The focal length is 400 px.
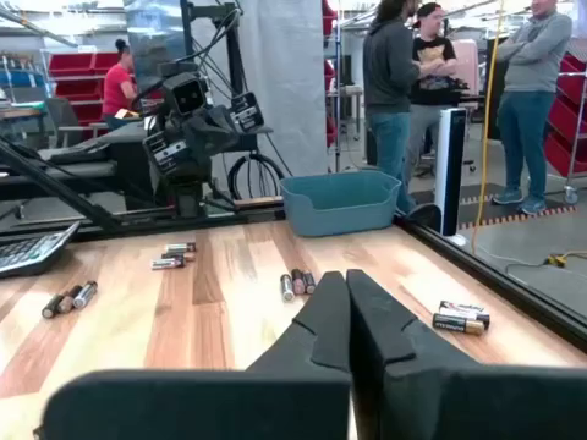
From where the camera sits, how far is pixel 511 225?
10.036 ft

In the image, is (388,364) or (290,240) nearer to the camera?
(388,364)

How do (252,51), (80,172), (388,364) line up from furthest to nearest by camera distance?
1. (252,51)
2. (80,172)
3. (388,364)

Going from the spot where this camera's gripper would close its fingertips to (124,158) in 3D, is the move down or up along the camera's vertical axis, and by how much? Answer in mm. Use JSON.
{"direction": "up", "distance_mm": 182}

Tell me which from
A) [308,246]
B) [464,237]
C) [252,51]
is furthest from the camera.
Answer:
[464,237]

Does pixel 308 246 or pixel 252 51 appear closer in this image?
pixel 308 246

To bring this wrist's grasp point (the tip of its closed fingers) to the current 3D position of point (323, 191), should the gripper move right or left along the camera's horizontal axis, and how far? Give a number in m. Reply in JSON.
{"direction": "right", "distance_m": 0.047}

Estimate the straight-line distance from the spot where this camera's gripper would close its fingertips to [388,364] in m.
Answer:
0.05

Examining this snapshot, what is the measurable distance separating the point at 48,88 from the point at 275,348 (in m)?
5.61

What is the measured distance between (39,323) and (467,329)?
473mm

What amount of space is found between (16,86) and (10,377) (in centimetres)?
521.4

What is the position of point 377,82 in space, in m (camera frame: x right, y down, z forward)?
(0.522, -0.855, 2.452)

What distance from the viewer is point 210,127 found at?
56.1cm

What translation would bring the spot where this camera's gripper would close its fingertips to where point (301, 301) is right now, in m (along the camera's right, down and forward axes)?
(-0.003, 0.079, 0.367)

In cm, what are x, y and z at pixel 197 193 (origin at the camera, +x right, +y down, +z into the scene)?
(-17.8, -4.9, 74.2)

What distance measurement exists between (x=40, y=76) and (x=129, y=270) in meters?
5.16

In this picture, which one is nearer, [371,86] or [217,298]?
[217,298]

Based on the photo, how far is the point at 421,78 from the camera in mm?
2600

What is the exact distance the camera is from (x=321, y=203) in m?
0.78

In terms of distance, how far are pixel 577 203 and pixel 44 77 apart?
577.4 centimetres

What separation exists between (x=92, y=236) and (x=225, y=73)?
1.08m

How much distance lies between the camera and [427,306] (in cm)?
45.1

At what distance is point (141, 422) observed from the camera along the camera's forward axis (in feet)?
0.12

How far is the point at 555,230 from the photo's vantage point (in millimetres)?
2897

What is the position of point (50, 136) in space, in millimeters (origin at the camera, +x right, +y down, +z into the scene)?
(-2379, -821, 3898)

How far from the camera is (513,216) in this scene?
10.604ft

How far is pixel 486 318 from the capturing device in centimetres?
39.6
